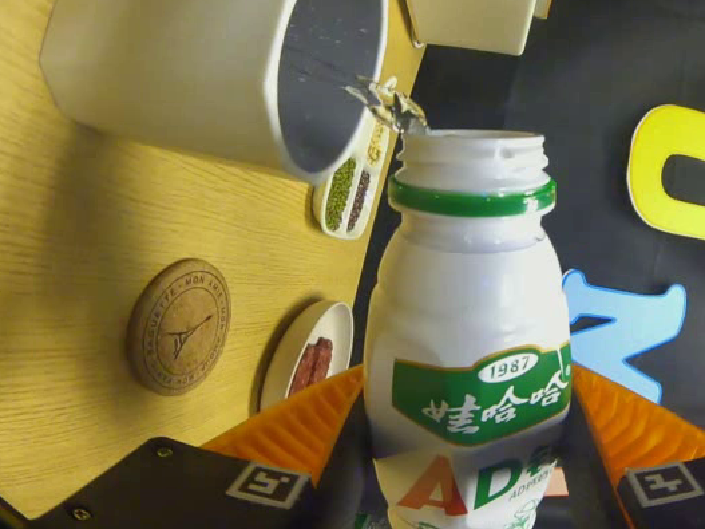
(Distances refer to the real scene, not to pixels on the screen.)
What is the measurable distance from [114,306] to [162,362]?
52 mm

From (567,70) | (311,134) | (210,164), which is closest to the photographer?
(311,134)

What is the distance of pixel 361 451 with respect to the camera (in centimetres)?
11.8

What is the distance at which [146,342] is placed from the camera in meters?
0.210

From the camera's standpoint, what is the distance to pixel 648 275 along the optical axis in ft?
2.252

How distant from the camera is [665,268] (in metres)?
0.678

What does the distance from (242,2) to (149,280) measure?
0.173 m

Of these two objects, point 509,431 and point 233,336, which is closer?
point 509,431

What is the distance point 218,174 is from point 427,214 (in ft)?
0.647

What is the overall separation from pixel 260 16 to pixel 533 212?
0.255 feet

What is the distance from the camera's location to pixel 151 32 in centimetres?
9.3

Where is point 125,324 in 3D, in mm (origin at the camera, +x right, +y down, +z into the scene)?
(-116, 39, 199)

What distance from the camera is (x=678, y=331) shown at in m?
0.680

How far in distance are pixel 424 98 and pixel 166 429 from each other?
0.729 m

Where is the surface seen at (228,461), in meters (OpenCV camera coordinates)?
(-0.031, 0.051, 0.087)

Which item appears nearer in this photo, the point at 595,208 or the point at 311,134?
the point at 311,134

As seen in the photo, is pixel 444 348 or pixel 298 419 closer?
pixel 444 348

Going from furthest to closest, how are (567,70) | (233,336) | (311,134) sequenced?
(567,70) > (233,336) > (311,134)

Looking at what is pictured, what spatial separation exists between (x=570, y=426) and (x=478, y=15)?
0.514 meters

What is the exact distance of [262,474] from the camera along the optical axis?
0.083 m

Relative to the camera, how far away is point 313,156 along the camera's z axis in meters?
0.131

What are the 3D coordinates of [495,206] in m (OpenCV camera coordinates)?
(0.029, -0.013, 0.085)

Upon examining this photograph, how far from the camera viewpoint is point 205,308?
0.865 ft
